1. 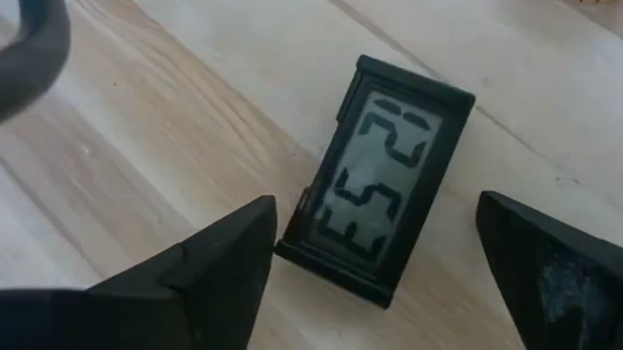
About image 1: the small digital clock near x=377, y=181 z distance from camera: 10.8 cm.
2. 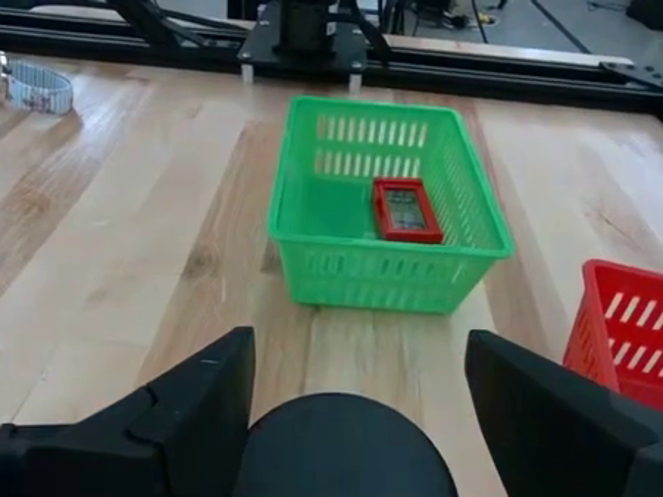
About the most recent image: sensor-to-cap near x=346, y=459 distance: 9.5 cm.
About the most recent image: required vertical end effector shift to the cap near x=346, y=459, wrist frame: 1.4 cm down.
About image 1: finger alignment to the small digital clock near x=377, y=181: 0.1 cm left, 0.8 cm up.
